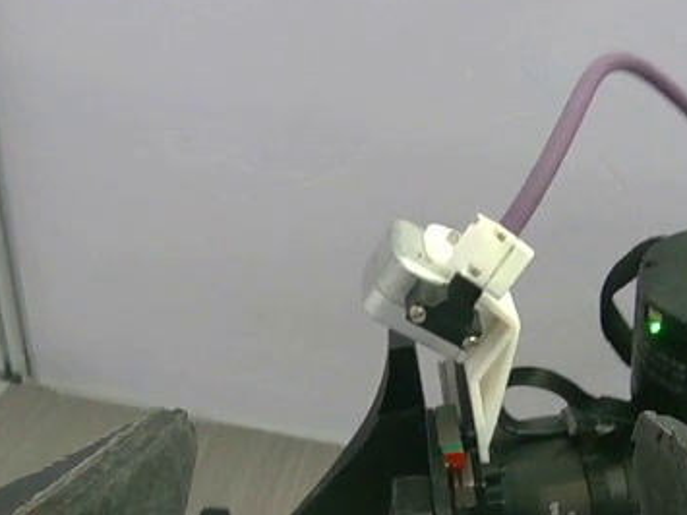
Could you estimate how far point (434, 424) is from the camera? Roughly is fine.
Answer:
10 in.
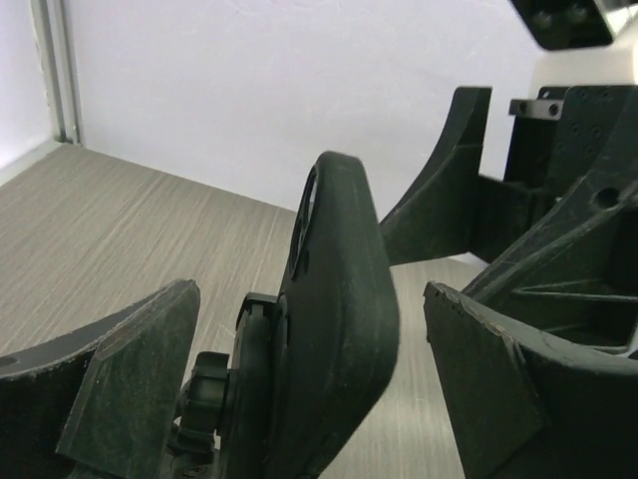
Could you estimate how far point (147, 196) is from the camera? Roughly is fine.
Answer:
21 in.
